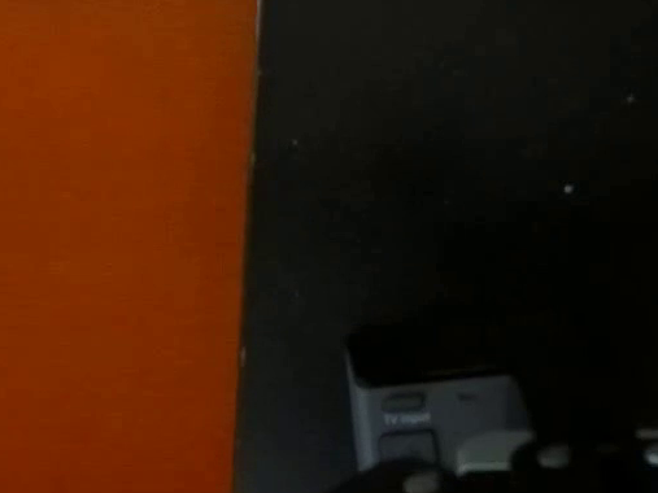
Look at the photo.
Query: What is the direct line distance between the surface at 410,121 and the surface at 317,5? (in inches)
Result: 1.1 inches.
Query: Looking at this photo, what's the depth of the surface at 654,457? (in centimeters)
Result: 12.4 centimeters.
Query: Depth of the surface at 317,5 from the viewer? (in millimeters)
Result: 189 millimeters.
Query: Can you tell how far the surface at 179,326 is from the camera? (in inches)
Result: 25.0 inches.
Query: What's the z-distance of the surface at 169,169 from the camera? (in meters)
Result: 0.627 meters.
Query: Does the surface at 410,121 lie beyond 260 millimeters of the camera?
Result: No.
